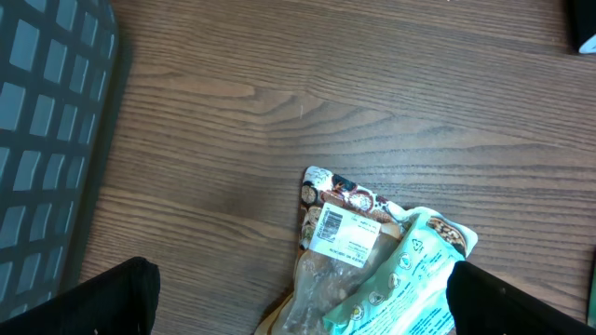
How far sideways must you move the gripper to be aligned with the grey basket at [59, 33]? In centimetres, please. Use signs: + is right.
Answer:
-15.2
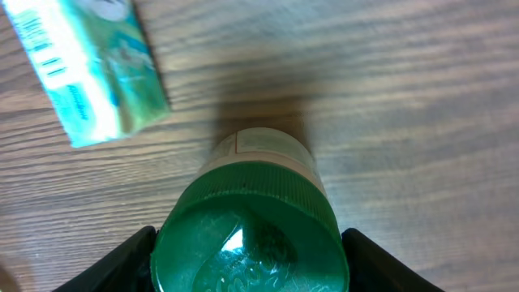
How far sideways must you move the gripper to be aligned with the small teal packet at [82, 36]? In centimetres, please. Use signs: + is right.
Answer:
-6.9
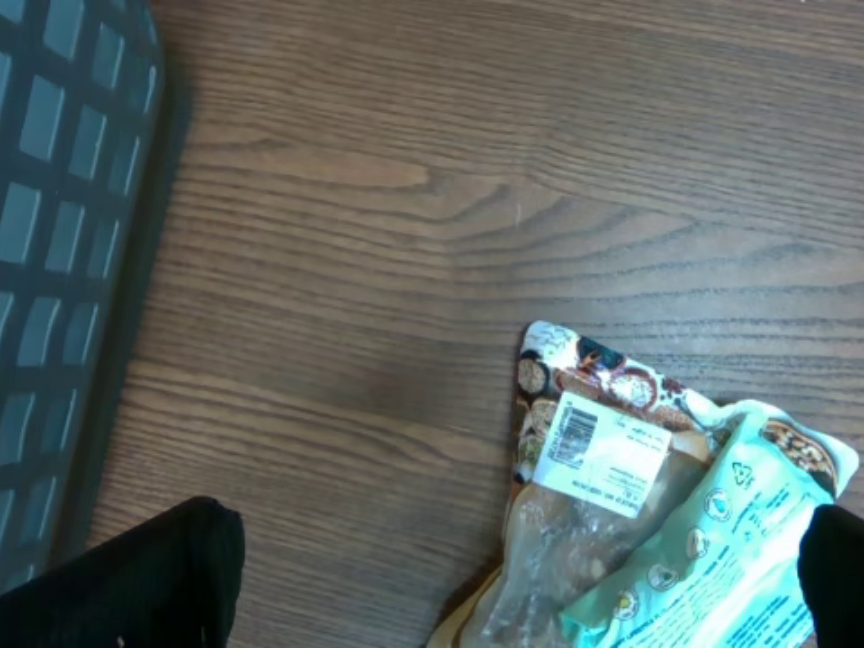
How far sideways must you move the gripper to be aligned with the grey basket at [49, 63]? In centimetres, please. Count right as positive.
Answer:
-15.2
